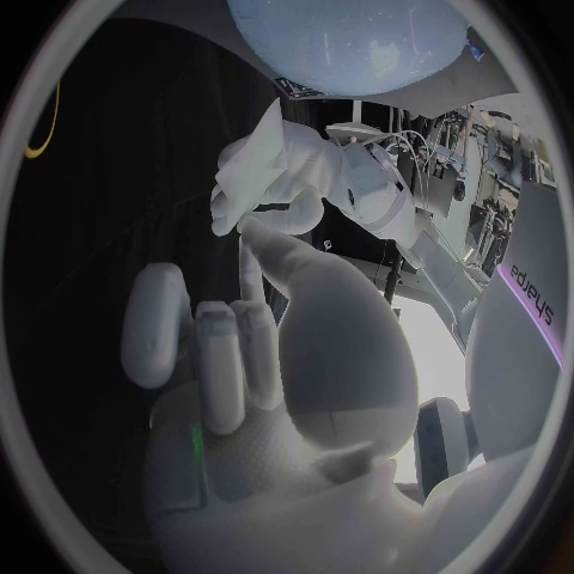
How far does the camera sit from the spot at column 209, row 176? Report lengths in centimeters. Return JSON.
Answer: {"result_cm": 60.6}
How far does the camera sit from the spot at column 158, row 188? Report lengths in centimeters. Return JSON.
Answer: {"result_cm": 41.0}
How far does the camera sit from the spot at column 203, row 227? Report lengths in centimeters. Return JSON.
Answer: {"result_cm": 65.3}
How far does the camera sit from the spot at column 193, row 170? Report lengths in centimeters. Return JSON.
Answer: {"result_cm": 51.8}
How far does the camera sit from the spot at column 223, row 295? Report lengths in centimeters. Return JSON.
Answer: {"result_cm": 87.1}
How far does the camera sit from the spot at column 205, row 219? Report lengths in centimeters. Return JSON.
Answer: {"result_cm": 64.8}
